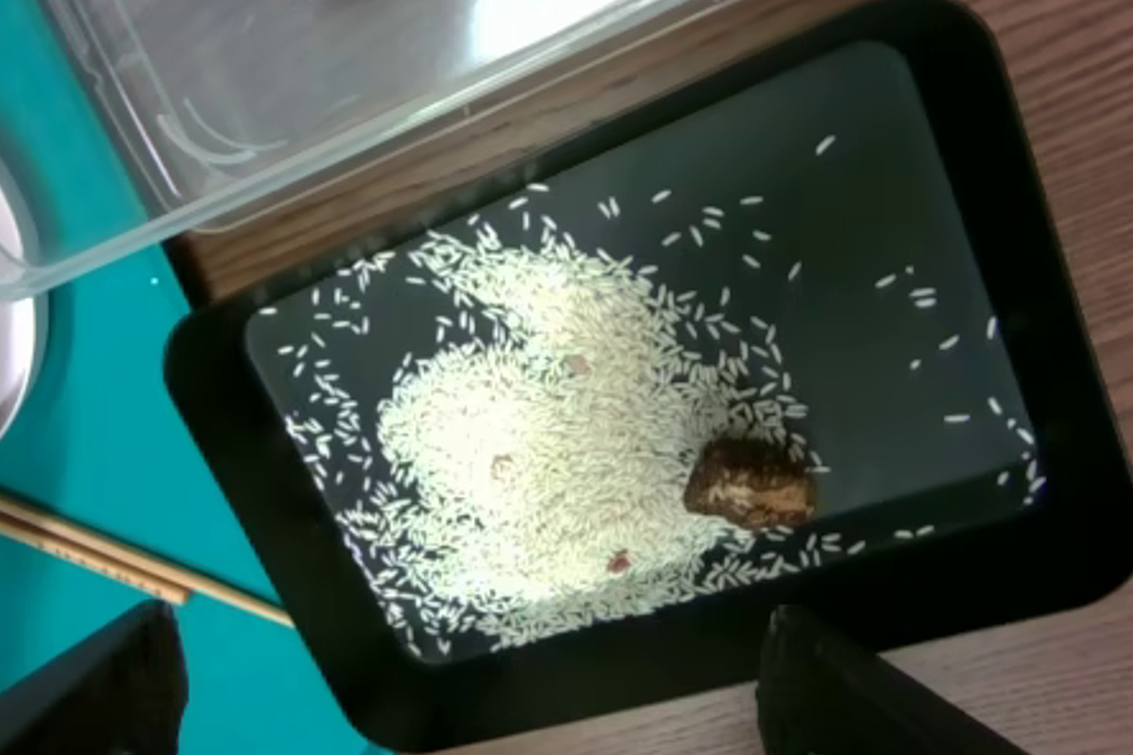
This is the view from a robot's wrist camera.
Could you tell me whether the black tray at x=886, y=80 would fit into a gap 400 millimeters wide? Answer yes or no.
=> yes
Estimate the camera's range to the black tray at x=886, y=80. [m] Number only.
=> 0.247
